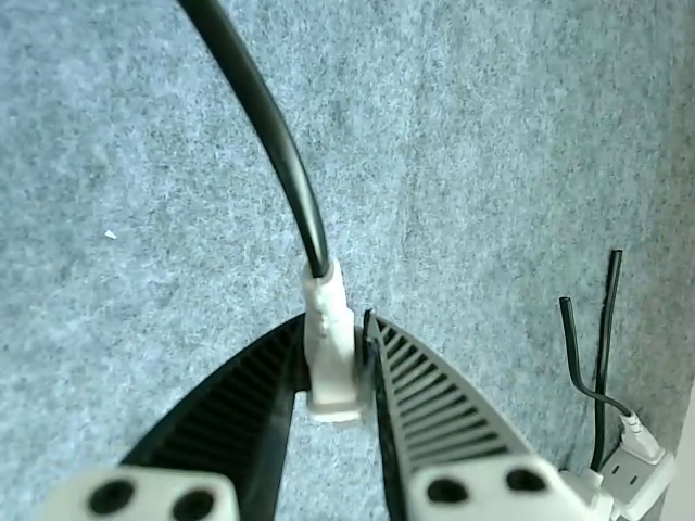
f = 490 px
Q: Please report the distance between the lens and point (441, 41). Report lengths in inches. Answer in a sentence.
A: The depth is 7 inches.
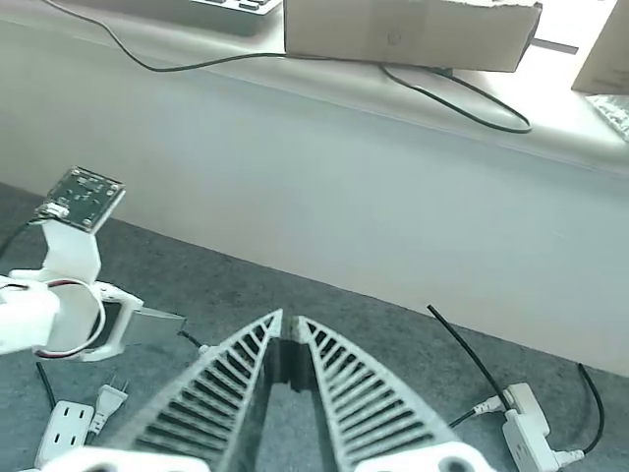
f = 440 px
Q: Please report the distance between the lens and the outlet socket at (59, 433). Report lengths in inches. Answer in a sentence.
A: The depth is 14 inches.
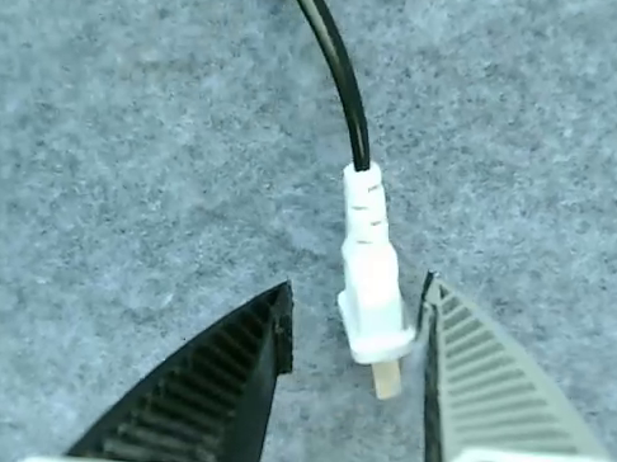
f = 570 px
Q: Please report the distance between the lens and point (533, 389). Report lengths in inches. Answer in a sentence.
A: The depth is 4 inches.
